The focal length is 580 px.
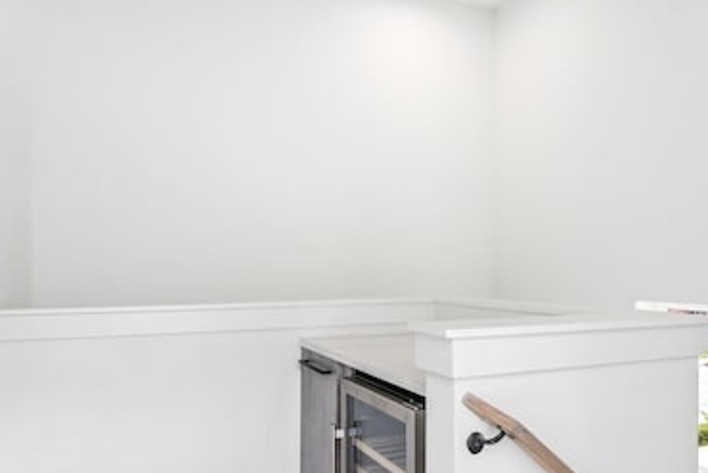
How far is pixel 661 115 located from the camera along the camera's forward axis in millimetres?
2640

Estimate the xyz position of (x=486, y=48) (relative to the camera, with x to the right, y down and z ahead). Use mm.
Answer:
(841, -1171, 3749)

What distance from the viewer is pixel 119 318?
2145 millimetres

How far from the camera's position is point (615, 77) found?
9.47 feet

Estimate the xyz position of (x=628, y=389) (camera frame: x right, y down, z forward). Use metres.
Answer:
(0.74, 0.41, 1.52)

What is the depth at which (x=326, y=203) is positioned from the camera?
3.23 m

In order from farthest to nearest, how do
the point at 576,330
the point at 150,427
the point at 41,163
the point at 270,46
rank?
the point at 270,46 > the point at 41,163 > the point at 150,427 > the point at 576,330

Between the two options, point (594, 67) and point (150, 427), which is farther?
point (594, 67)

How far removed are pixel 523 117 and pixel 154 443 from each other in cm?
267

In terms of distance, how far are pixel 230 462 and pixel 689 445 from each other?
5.32 ft

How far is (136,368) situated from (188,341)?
0.21 m

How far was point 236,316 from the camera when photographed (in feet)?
7.61

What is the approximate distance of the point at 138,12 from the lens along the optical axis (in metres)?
2.90

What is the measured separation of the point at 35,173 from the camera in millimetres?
2649

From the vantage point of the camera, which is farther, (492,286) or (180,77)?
(492,286)

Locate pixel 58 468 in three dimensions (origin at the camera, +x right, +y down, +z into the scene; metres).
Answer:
(-1.05, 0.83, 2.02)

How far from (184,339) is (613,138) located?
222 cm

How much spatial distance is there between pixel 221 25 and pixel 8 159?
1291 millimetres

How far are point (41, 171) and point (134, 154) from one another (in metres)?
0.41

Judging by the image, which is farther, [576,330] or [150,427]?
[150,427]

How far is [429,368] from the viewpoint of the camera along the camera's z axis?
54.1 inches

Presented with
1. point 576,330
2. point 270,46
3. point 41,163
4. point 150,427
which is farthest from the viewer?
point 270,46

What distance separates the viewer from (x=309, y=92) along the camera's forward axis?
3.23m
